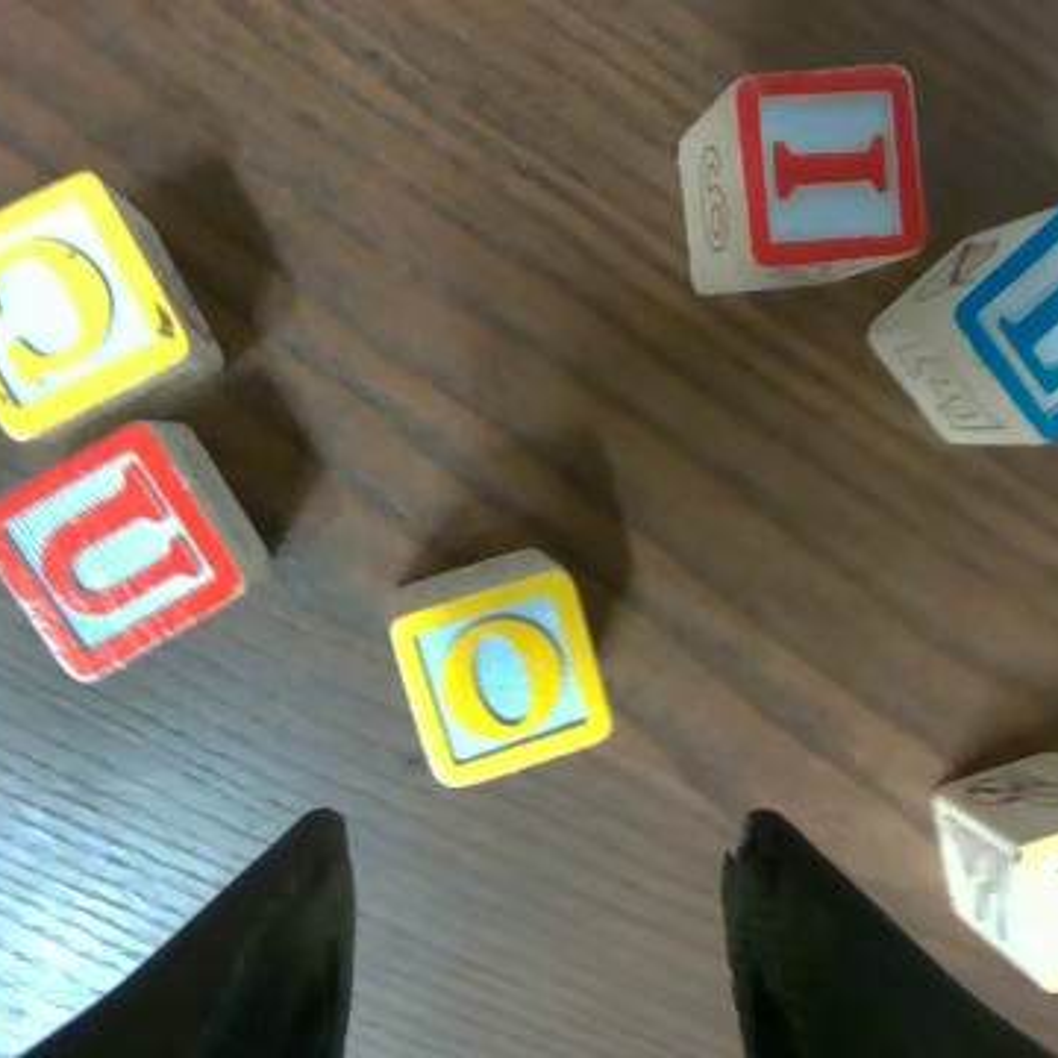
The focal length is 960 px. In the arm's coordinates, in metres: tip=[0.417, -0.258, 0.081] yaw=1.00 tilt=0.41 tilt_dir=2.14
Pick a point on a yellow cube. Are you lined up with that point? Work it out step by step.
Yellow cube: pixel (498, 659)
Where the gripper would land: (463, 715)
Offset right in the picture ≈ 0.006 m
Offset up in the picture ≈ 0.009 m
Picture right, in the arm's axes = (cos(yaw), sin(yaw)) = (cos(1.00), sin(1.00)) = (0.540, 0.841)
Picture up, in the arm's axes = (-sin(yaw), cos(yaw)) = (-0.841, 0.540)
Move = offset right × picture right + offset up × picture up = 0.006 × (0.540, 0.841) + 0.009 × (-0.841, 0.540) = (-0.004, 0.010) m
Goal = tip + move = (0.417, -0.258) + (-0.004, 0.010) = (0.413, -0.248) m
Distance to move = √((-0.004)² + 0.010²) = 0.011 m
Lined up (within 0.02 m)? 0.011 < 0.02, so yes
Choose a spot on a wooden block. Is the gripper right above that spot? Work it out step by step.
Wooden block: pixel (51, 289)
Where the gripper would land: (463, 715)
Offset right in the picture ≈ -0.059 m
Offset up in the picture ≈ 0.064 m
Picture right, in the arm's axes = (cos(yaw), sin(yaw)) = (cos(1.00), sin(1.00)) = (0.540, 0.841)
Picture up, in the arm's axes = (-sin(yaw), cos(yaw)) = (-0.841, 0.540)
Move = offset right × picture right + offset up × picture up = -0.059 × (0.540, 0.841) + 0.064 × (-0.841, 0.540) = (-0.086, -0.015) m
Goal = tip + move = (0.417, -0.258) + (-0.086, -0.015) = (0.331, -0.273) m
Distance to move = √((-0.086)² + (-0.015)²) = 0.087 m
Lined up (within 0.02 m)? 0.087 ≥ 0.02, so no
